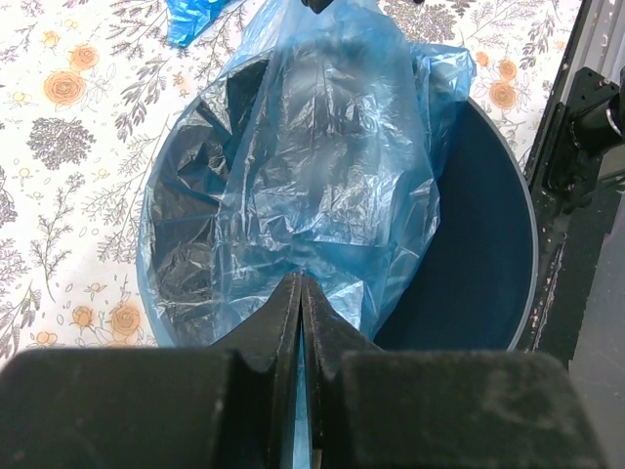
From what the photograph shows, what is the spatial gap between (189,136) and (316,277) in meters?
0.08

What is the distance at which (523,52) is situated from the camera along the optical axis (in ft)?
1.73

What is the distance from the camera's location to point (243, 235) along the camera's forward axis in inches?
5.84

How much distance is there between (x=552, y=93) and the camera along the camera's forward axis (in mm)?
526

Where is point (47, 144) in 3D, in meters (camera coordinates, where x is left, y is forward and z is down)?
(0.263, 0.387, -0.096)

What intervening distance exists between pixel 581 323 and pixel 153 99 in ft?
1.90

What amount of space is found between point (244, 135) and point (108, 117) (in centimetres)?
30.9

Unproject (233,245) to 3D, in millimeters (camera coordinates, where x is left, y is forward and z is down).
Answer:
(27, 148, 3)

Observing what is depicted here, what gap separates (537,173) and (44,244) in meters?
0.58

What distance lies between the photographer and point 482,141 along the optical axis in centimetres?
20.8

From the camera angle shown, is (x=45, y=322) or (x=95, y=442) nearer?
(x=95, y=442)

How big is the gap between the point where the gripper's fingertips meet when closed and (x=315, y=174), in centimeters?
4.5

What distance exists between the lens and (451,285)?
0.24m

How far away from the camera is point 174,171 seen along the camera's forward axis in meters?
0.16

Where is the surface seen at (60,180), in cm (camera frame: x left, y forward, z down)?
(24.8, 38.4, -5.8)

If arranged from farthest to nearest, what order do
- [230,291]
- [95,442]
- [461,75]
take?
[461,75]
[230,291]
[95,442]

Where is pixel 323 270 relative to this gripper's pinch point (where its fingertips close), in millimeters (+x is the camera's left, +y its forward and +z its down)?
(-9, 4, -5)

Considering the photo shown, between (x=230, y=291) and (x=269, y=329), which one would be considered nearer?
(x=269, y=329)

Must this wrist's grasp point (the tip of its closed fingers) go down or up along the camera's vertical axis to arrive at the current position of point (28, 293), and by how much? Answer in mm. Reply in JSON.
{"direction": "down", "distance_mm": 35}

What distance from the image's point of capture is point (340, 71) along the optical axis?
175 mm

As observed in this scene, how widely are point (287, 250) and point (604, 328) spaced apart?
526 mm

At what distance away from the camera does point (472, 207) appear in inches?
8.90

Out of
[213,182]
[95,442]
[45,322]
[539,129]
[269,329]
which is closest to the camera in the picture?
[95,442]

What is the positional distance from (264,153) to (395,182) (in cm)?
5.6

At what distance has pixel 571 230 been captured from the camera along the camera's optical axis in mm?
497

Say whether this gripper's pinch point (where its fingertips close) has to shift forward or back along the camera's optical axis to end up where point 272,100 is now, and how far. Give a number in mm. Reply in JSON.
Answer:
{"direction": "forward", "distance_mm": 20}

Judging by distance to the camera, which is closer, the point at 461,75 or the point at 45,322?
the point at 461,75
